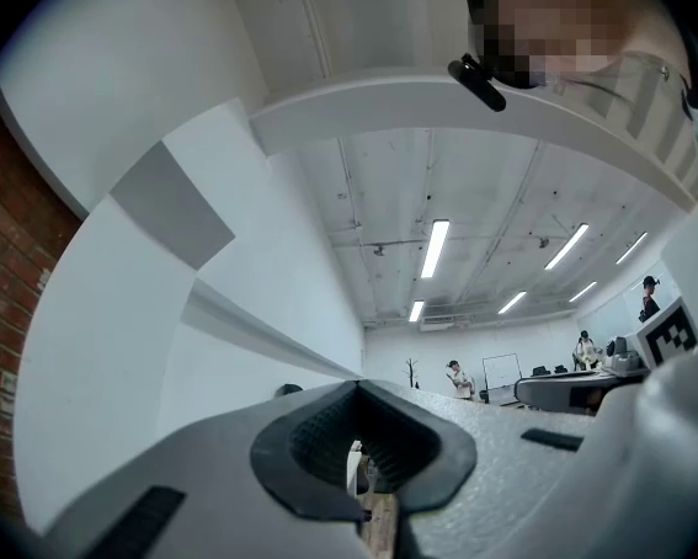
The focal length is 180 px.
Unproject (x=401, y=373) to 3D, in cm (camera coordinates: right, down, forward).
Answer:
(156.6, 277.9, 500.7)

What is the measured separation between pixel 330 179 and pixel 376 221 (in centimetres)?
101.2

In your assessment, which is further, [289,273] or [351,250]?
[351,250]

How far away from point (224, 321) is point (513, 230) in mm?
4437

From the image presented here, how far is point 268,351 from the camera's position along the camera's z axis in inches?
50.37

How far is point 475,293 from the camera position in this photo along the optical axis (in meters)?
4.806

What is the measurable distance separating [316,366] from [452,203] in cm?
301.3

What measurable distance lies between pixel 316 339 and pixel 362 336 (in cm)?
397.0

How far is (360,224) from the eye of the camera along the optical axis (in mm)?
2387

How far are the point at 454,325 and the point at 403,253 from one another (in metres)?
3.622

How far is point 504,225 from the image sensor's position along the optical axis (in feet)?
8.933

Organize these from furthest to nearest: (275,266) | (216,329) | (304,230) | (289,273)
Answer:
(304,230) > (289,273) > (275,266) > (216,329)

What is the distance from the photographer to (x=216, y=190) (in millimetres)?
535

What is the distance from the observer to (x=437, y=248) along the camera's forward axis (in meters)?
2.464

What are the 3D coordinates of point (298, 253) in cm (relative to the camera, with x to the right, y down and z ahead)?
(-44.7, -23.7, 162.5)

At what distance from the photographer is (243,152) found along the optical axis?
667mm

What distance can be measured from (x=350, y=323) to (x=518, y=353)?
18.712 ft

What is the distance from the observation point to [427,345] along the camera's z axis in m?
5.370

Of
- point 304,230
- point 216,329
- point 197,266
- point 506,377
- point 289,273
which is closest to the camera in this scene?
point 197,266

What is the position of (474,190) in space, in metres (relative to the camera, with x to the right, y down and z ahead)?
(1.820, -1.330, 2.301)

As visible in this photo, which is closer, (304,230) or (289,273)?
(289,273)

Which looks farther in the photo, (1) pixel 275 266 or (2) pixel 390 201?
(2) pixel 390 201

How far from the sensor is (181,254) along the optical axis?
20.76 inches
